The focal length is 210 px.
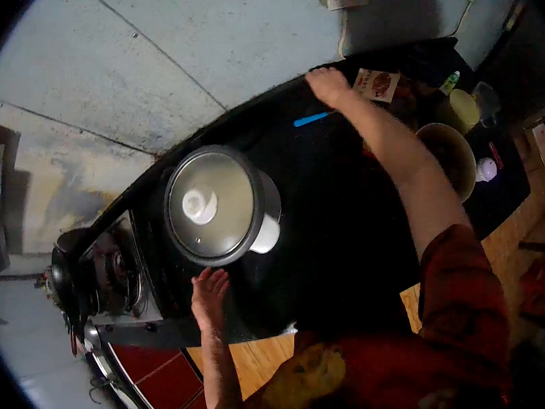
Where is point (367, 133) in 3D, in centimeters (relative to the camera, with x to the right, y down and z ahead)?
(14.8, -11.2, 29.1)

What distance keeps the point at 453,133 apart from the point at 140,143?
0.700m

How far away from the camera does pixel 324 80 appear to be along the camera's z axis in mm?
355

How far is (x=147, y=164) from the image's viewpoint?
528 mm

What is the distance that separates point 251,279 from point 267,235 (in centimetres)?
19.1

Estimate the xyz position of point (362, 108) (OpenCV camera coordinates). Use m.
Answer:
(0.146, -0.158, 0.297)

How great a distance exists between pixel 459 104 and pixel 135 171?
34.50 inches

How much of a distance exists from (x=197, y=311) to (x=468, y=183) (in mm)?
597

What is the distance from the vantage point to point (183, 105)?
395mm

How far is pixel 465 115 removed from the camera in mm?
296

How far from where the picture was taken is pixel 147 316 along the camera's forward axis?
0.466 m

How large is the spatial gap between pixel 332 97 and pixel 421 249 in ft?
0.996

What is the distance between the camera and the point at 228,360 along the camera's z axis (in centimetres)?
34.3

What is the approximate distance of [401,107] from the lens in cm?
39.6

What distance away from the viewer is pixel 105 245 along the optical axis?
0.492 meters

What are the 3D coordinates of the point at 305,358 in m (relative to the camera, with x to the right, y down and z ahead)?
(0.047, 0.239, 0.257)

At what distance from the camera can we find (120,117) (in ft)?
1.039
